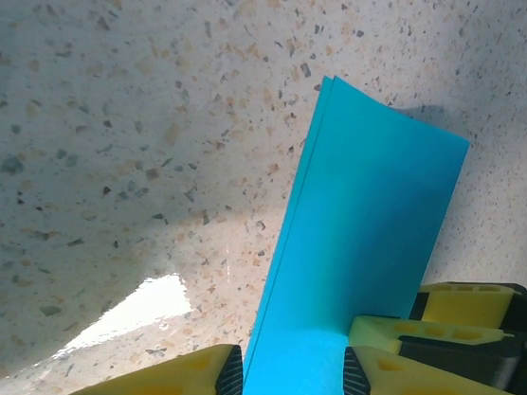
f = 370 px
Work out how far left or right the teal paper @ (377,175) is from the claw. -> 3.4 centimeters to the right.
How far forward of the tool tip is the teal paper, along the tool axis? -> 7.9 centimeters.
